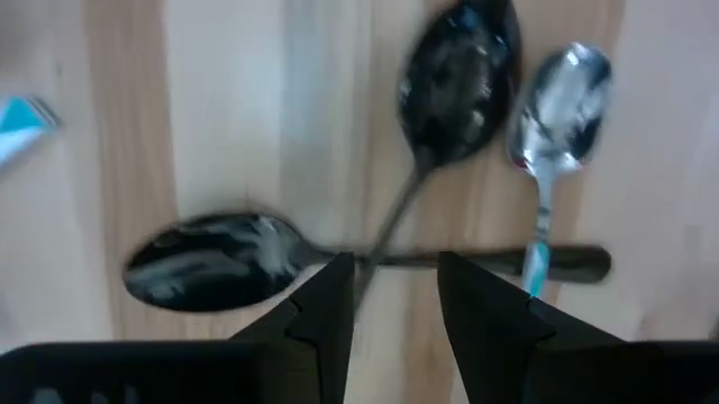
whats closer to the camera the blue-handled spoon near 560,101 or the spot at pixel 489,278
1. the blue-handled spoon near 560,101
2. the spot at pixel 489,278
2
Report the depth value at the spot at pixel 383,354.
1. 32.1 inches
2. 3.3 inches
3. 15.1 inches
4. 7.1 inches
4
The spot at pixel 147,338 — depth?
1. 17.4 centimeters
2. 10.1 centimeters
1
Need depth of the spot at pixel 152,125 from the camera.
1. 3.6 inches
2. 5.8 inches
2
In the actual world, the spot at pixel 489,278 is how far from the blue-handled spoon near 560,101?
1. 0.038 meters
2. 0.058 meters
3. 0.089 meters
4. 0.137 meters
3
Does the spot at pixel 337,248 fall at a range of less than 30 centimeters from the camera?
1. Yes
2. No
1
